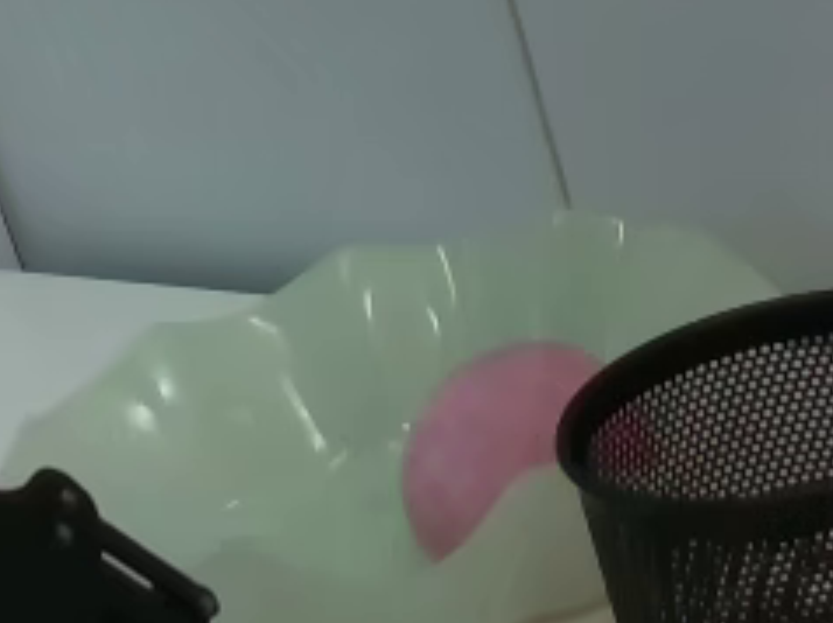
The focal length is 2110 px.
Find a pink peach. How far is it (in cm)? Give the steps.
Position in the image: (495, 425)
Opposite edges: (407, 506), (580, 348)
Apparent size = √((580 - 407)² + (506 - 348)²) = 234 px
Actual size ≈ 6.1 cm
Depth = focal length × actual size / apparent size = 2110 × 6.1 / 234 = 55.0 cm
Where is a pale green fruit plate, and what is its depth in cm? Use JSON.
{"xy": [260, 425], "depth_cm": 65.1}
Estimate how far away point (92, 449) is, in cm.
62.9
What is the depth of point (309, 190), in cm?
82.3
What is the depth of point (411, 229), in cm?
78.3
